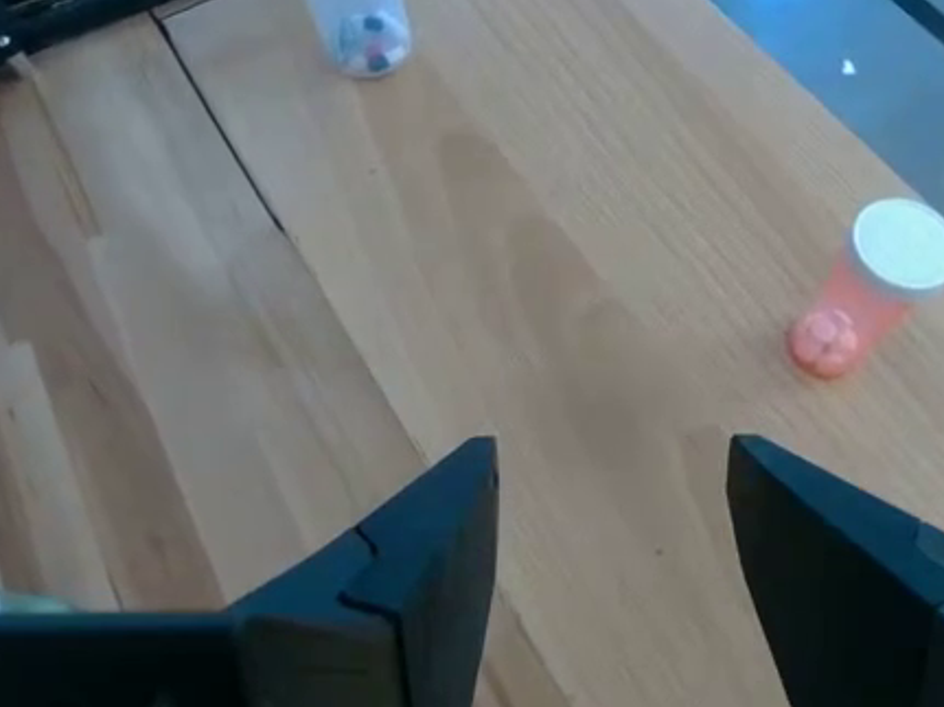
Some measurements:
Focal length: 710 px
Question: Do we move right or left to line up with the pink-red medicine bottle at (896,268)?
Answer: right

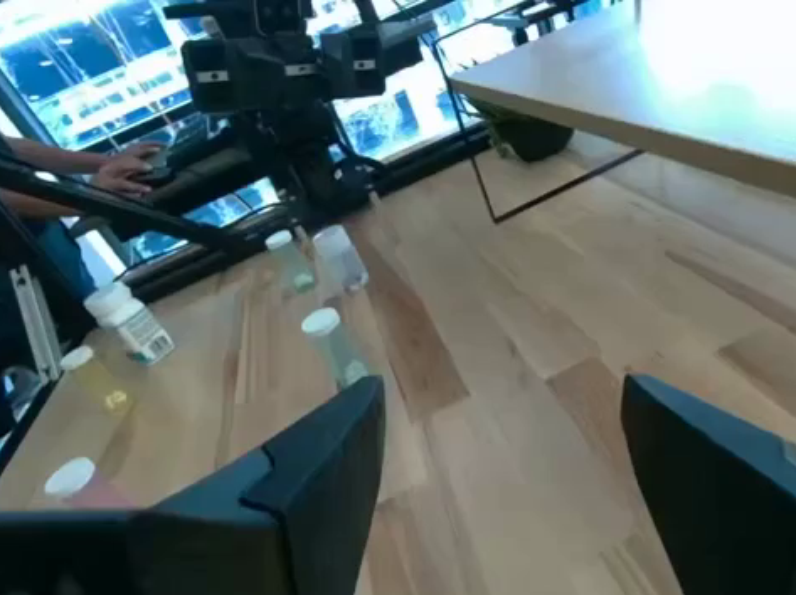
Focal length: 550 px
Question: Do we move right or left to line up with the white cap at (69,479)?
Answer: left

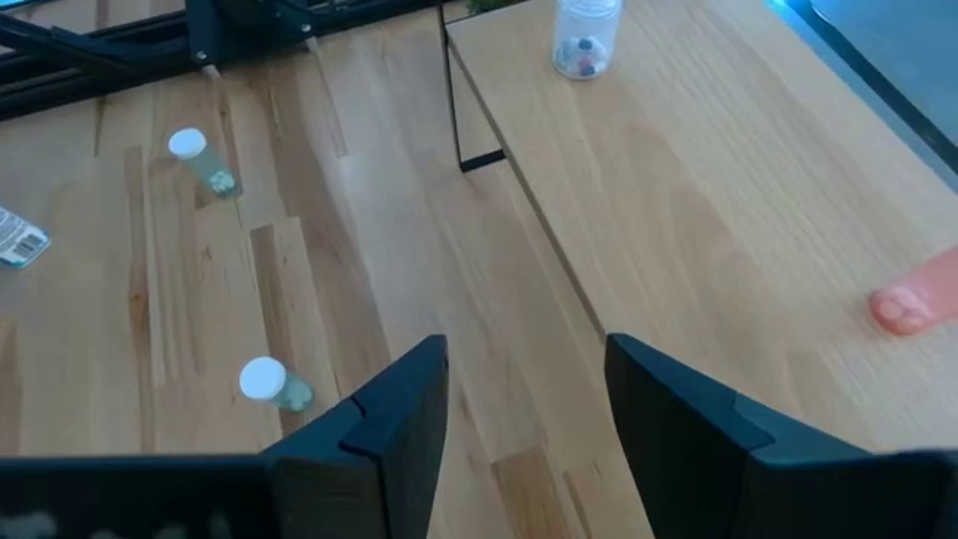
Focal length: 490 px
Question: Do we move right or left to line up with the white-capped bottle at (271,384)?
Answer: left

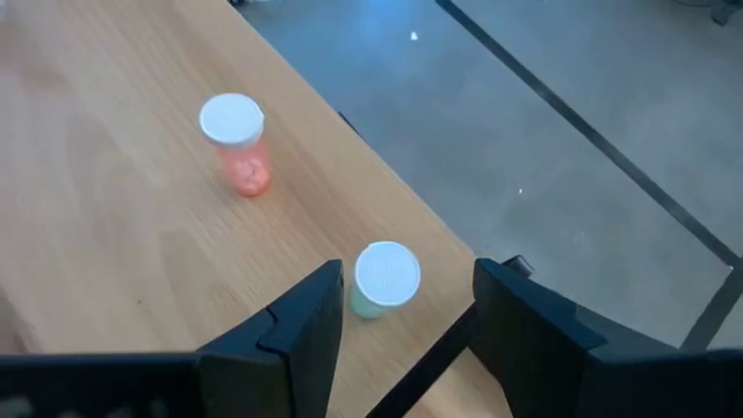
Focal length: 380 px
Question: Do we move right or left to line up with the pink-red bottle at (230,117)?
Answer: left

